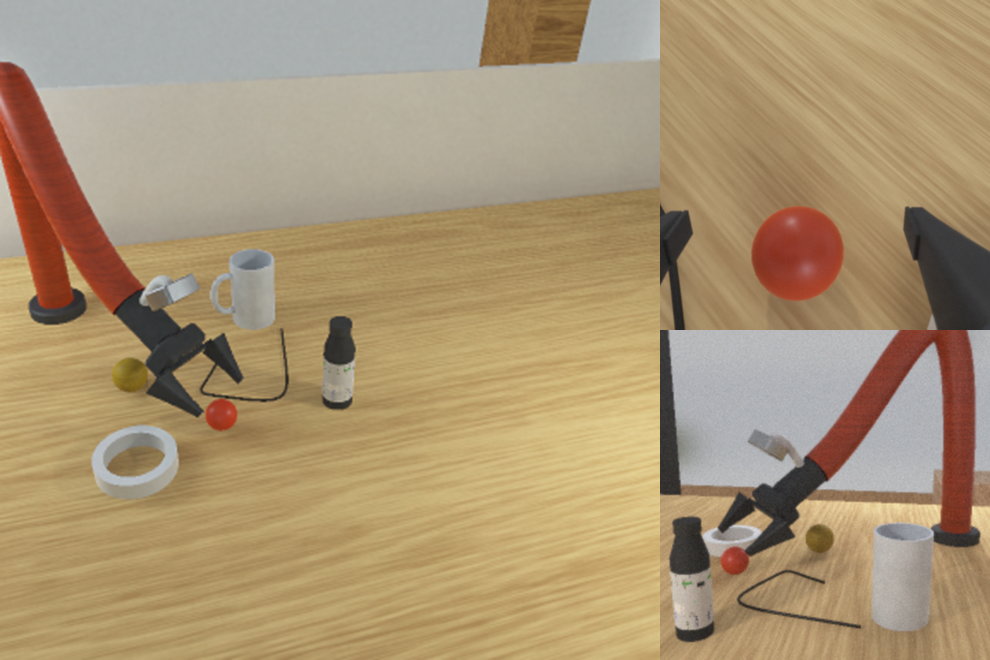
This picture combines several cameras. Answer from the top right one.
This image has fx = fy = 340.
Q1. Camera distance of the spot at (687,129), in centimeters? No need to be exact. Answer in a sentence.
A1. Relative to the camera, the spot at (687,129) sits at a depth of 22 centimeters.

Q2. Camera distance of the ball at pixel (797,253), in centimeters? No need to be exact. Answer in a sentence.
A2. Relative to the camera, the ball at pixel (797,253) sits at a depth of 14 centimeters.

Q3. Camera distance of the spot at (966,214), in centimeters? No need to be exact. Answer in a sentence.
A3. Relative to the camera, the spot at (966,214) sits at a depth of 21 centimeters.

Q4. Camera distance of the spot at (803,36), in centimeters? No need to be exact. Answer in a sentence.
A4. Relative to the camera, the spot at (803,36) sits at a depth of 28 centimeters.

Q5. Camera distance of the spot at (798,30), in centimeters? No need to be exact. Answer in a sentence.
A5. Relative to the camera, the spot at (798,30) sits at a depth of 28 centimeters.

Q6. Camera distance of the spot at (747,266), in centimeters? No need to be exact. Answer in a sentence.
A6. Relative to the camera, the spot at (747,266) sits at a depth of 18 centimeters.

